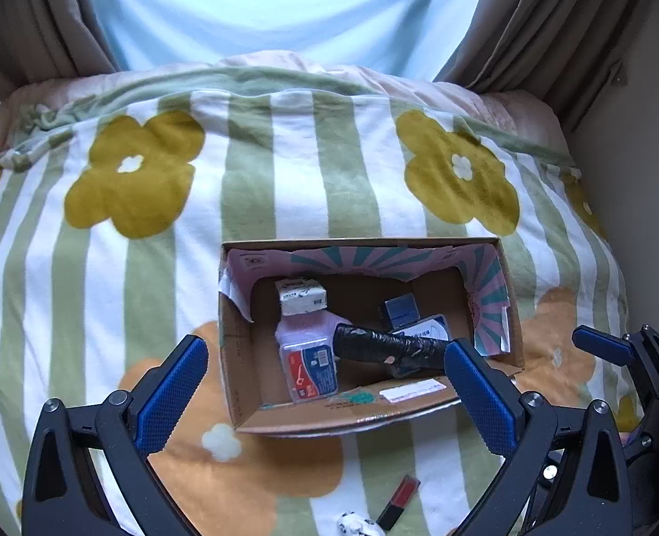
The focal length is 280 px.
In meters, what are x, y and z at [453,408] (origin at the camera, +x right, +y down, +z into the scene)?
(0.172, 0.195, 0.329)

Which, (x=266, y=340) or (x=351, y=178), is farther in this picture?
(x=351, y=178)

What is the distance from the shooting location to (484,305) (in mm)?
331

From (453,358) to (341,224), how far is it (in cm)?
27.8

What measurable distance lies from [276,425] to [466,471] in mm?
297

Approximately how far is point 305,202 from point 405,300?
17.7cm

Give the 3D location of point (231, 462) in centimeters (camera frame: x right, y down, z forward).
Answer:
(-11.4, 22.8, 25.8)

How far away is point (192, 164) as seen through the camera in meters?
0.37

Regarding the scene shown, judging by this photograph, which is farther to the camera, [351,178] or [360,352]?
[351,178]

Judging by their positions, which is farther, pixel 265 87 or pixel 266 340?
pixel 265 87

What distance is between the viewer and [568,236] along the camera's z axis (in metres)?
0.41

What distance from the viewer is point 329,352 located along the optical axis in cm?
27.7

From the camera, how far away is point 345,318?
0.34 meters

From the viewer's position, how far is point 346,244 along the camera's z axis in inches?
10.68

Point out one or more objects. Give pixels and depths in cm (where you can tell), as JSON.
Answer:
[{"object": "bed blanket", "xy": [144, 262], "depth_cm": 30.5}, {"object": "black roll", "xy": [386, 347], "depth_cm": 29.2}, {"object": "lipstick", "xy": [398, 500]}, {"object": "cardboard box", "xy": [240, 344], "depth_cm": 27.0}]

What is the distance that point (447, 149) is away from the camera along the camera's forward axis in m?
0.45

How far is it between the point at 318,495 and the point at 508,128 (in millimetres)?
865

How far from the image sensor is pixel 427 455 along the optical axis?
29.8 centimetres
